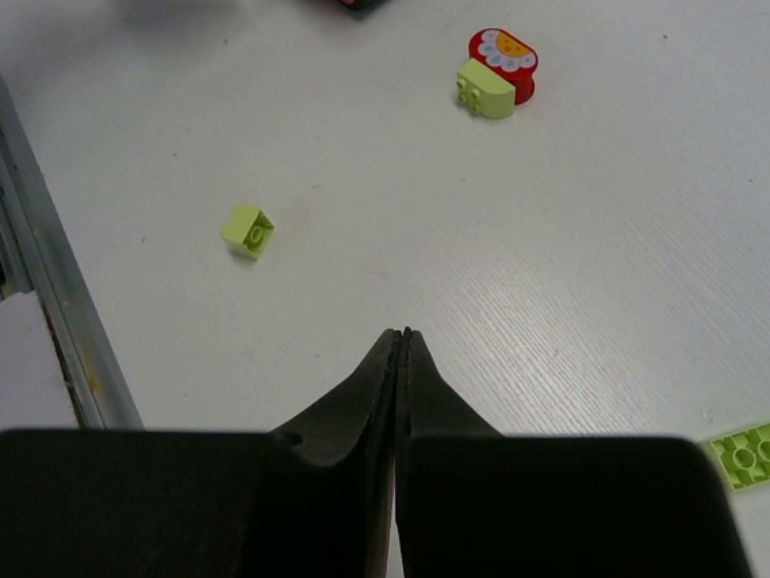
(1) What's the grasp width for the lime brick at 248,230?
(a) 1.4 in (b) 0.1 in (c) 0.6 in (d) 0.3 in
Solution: a
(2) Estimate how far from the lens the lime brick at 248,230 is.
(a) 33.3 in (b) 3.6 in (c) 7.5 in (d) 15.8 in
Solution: d
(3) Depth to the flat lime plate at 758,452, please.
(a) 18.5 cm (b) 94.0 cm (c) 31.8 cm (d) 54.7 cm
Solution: c
